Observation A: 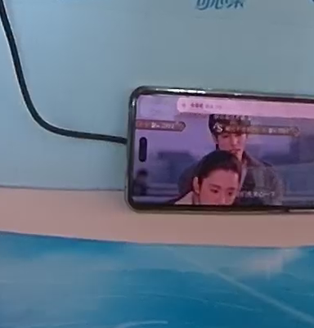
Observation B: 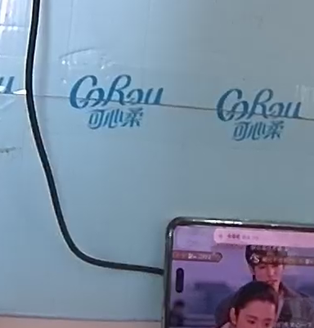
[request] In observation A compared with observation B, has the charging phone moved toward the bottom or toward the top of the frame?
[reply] toward the top
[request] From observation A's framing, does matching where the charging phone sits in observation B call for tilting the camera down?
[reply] no
